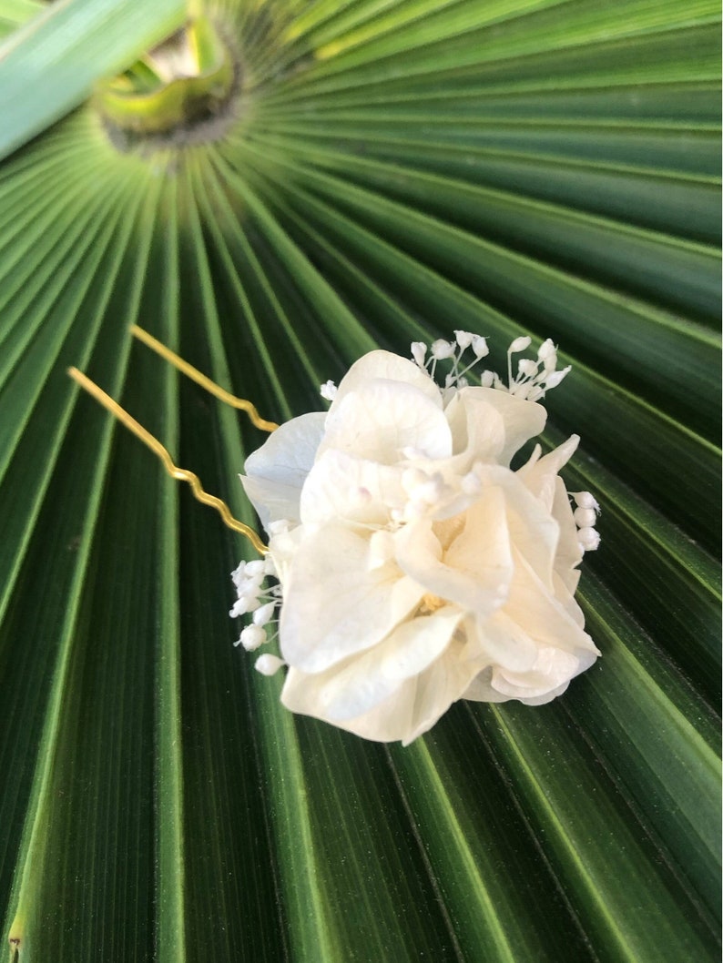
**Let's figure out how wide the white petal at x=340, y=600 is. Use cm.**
1.5 centimeters

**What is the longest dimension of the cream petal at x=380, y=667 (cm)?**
1.8 centimeters

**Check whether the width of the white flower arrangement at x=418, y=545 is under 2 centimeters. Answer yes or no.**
no

